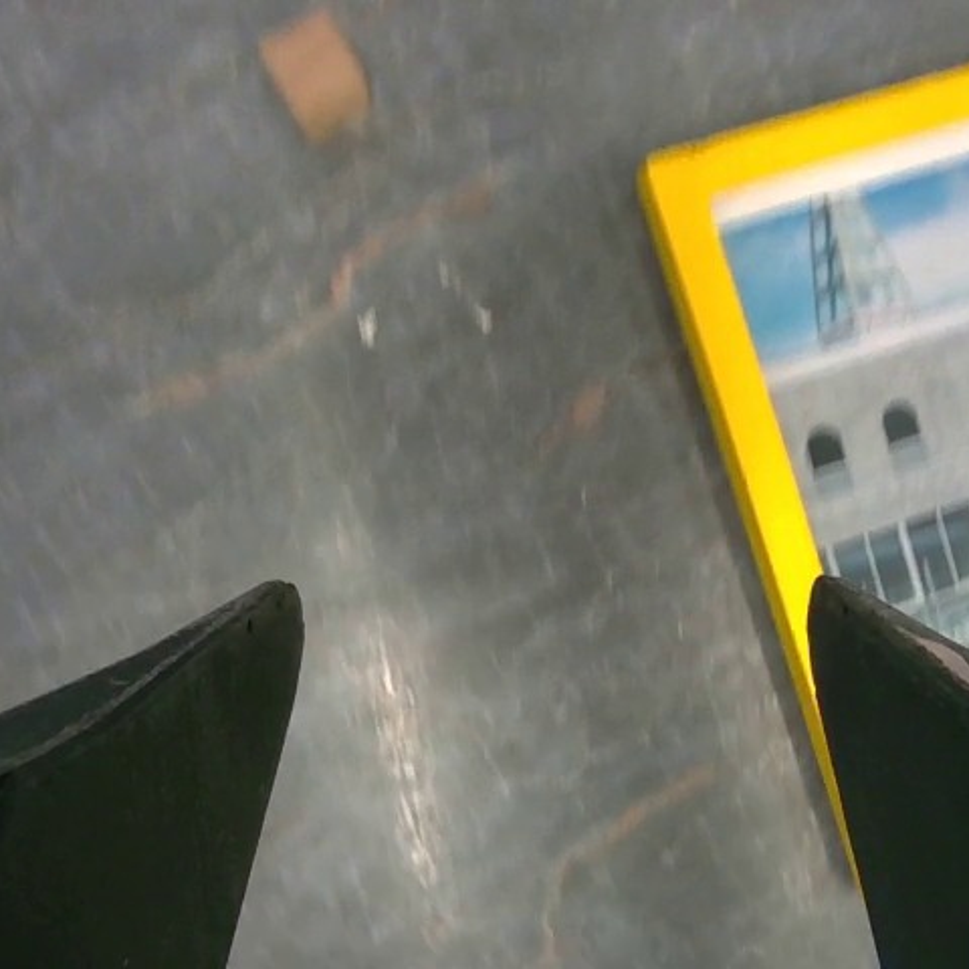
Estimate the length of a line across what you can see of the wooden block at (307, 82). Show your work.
Actual size ≈ 3.2 cm
Opposite edges: (282, 98), (356, 55)
Size in the image = sqrt((356 - 282)^2 + (98 - 55)^2) = 86 px
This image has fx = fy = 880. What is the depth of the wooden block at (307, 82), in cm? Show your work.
Depth = focal length * actual size / size in the image = 880 * 3.2 / 86 = 32.7 cm
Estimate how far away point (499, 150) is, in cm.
36.4
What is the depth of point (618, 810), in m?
0.379
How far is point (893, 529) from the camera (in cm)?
38.5
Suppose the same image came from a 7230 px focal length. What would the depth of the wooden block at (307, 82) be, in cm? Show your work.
Depth = focal length * actual size / size in the image = 7230 * 3.2 / 86 = 269.0 cm
